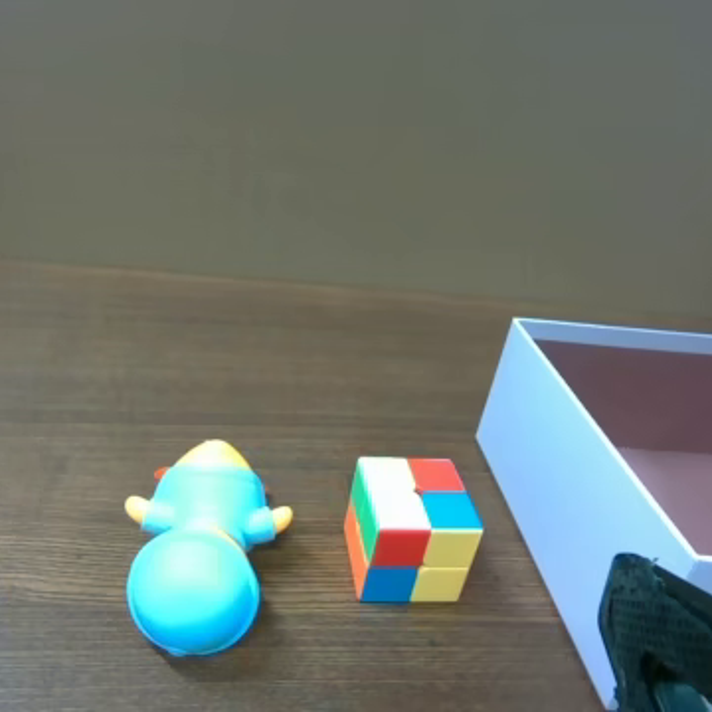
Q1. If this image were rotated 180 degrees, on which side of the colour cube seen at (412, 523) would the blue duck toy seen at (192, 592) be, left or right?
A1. Right.

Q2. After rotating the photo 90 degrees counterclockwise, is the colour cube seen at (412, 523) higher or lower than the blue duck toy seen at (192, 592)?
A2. Higher.

